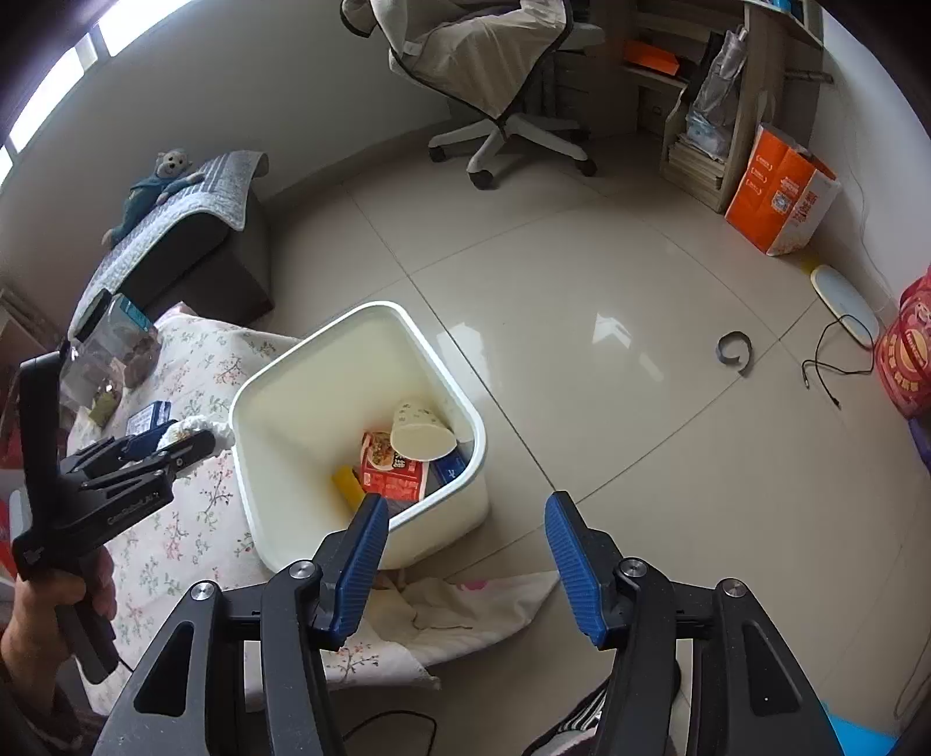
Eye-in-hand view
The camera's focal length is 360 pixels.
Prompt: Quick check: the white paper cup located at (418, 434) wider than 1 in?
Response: Yes.

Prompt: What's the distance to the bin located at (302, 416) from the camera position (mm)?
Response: 407 mm.

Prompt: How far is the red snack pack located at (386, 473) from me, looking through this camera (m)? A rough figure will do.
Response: 0.44 m.

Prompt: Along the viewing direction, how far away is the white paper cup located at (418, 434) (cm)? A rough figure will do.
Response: 44 cm.

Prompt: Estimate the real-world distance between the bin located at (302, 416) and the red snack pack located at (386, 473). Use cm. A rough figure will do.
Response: 13 cm.

